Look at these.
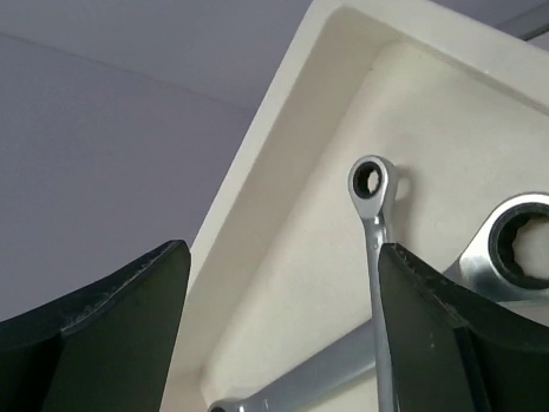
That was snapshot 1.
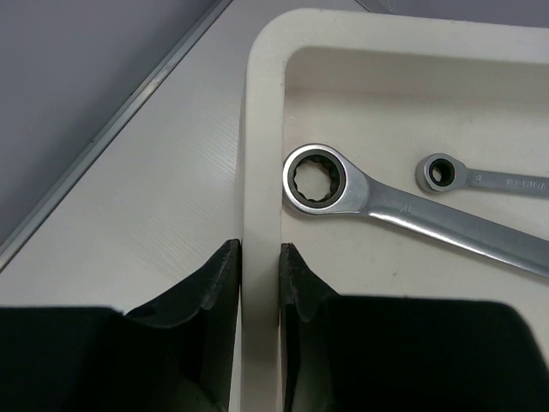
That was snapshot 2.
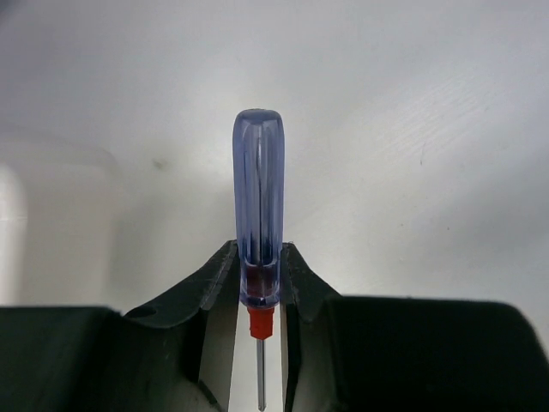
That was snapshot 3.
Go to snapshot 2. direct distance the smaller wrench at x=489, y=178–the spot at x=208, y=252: 0.291 m.
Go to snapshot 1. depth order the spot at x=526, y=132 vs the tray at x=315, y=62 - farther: The tray at x=315, y=62.
